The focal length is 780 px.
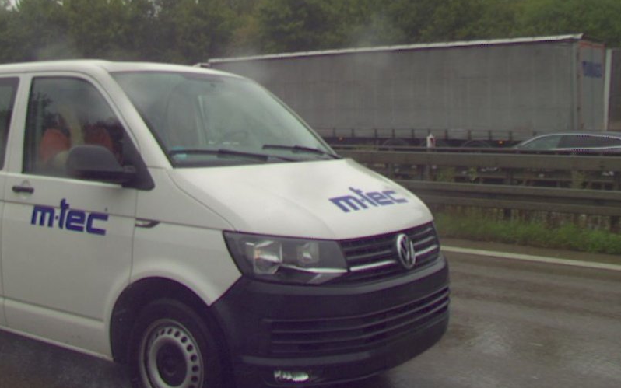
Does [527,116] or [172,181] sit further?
[527,116]

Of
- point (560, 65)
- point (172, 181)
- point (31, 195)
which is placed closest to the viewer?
point (31, 195)

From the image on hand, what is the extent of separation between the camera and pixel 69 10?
55916 millimetres

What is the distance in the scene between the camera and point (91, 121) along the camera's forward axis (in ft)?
15.0

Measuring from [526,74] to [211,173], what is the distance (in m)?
19.7

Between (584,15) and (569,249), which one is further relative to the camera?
(584,15)

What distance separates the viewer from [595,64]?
73.3ft

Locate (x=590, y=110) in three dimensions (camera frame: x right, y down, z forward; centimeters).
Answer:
(754, -229, 2255)

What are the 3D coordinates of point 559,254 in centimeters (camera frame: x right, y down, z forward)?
(297, 69, 1016)

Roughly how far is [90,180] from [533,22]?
3432 centimetres

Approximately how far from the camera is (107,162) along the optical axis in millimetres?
4721

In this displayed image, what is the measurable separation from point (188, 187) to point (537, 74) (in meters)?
20.0

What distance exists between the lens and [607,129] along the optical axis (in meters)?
22.3

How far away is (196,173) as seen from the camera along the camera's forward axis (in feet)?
16.7

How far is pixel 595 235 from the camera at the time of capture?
1006cm

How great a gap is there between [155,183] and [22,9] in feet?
195

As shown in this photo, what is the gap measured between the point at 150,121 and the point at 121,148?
131 cm

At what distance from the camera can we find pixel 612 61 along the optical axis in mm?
22072

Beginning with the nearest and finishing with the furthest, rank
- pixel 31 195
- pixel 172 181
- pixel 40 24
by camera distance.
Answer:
pixel 31 195, pixel 172 181, pixel 40 24

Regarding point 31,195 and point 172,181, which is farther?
point 172,181

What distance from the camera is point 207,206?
187 inches

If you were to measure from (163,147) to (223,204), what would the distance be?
523 millimetres

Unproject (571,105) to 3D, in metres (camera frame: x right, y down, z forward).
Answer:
(7.13, -2.46, 22.77)
